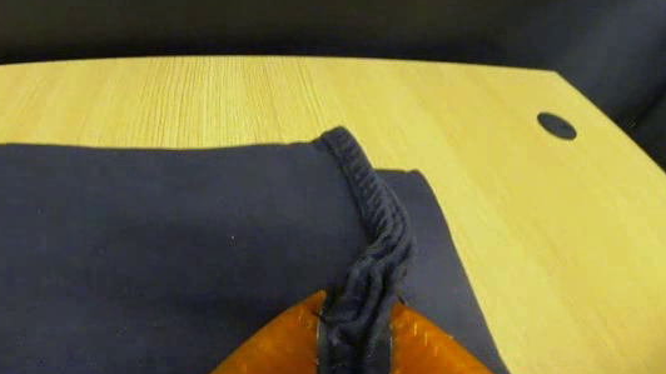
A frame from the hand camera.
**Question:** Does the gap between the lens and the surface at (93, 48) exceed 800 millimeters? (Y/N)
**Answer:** N.

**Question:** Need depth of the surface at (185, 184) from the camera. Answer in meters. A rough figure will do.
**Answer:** 0.24 meters.

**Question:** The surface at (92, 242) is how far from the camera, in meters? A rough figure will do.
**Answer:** Close to 0.20 meters.

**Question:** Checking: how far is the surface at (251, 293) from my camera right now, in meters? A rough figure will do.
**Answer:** 0.19 meters from the camera.

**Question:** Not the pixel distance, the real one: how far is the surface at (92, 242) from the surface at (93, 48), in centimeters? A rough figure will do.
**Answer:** ~29 centimeters

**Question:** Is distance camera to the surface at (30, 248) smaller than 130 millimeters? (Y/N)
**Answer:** N.

